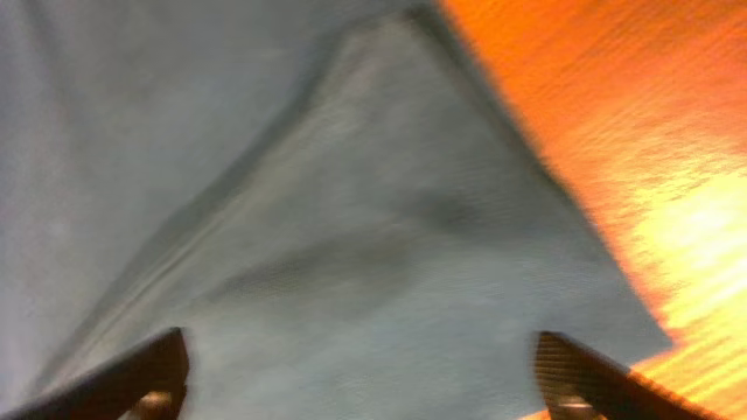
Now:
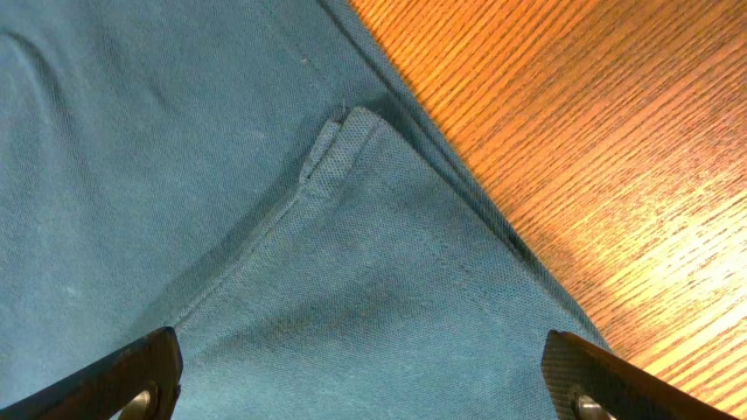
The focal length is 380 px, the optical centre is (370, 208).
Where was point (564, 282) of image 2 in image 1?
[595, 224]
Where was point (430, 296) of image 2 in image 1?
[450, 237]
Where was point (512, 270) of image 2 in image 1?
[542, 209]
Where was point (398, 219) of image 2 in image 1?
[420, 152]
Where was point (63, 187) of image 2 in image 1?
[42, 112]
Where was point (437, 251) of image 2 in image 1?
[461, 188]
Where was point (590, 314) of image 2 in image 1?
[619, 258]
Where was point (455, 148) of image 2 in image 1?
[487, 73]
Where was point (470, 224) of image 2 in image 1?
[499, 158]
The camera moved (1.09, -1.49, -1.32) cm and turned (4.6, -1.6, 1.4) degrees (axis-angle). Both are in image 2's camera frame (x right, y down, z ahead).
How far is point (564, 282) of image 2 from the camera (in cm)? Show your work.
Match in image 1: (595, 224)
Lens distortion: small
With the camera's turn undone = (595, 224) rotated by (-4.6, 1.6, -1.4) degrees = (612, 249)
Parallax in x = 612 - 564 = 48 px
Pixels from centre = 612 - 370 = 242 px
Depth = (focal length * move right - pixels from centre * move ahead) / parallax = (380 * 1.09 - 242 * (-1.32)) / 48 = (414.2 - (-319.44)) / 48 = 733.64 / 48 = 15.3 cm
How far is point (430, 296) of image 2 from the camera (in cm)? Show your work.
Match in image 1: (450, 237)
Lens distortion: small
With the camera's turn undone = (450, 237) rotated by (-4.6, 1.6, -1.4) degrees = (463, 266)
Parallax in x = 463 - 430 = 33 px
Pixels from centre = 463 - 370 = 93 px
Depth = (focal length * move right - pixels from centre * move ahead) / parallax = (380 * 1.09 - 93 * (-1.32)) / 33 = (414.2 - (-122.76)) / 33 = 536.96 / 33 = 16.3 cm
